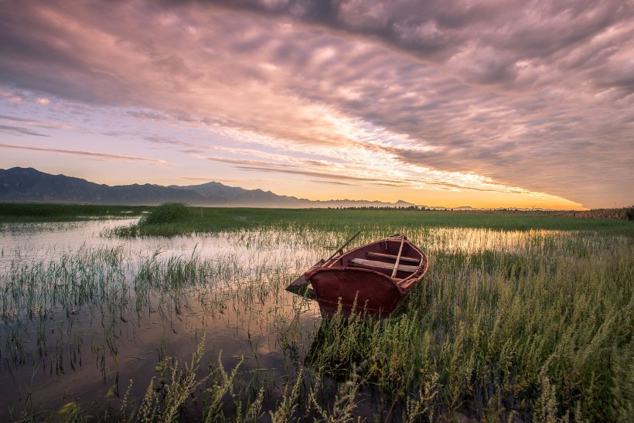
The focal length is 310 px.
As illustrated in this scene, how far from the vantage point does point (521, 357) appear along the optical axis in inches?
199

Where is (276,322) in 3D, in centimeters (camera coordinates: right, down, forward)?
(-91, 250, 703)

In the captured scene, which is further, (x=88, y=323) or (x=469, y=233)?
(x=469, y=233)

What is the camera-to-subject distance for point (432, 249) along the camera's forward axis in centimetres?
1612

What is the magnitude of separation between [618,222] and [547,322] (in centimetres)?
4320

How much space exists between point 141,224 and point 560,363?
30.9m

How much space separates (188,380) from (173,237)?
1931 centimetres

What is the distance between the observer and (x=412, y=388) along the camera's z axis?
4.73 metres

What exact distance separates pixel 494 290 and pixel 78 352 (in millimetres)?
9598

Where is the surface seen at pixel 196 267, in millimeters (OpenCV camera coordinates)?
(-4705, 2178, 12258)

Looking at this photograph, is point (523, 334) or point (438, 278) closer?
point (523, 334)

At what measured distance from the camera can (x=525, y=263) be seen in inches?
481

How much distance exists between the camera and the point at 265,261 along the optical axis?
13.4m

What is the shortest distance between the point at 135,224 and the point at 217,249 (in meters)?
18.1

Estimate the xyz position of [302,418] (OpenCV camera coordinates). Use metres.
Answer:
(-0.19, 2.72, 4.12)

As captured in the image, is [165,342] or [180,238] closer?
[165,342]

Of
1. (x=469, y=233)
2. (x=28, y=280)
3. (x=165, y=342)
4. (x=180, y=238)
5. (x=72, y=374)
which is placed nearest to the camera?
(x=72, y=374)

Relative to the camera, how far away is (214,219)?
35.7m

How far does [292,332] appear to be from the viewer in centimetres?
611

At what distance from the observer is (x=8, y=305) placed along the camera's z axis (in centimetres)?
794

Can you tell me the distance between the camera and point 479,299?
8.11m

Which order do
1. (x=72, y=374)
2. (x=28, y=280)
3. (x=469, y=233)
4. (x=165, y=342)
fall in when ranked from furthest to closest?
(x=469, y=233)
(x=28, y=280)
(x=165, y=342)
(x=72, y=374)

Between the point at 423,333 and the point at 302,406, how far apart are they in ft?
9.89
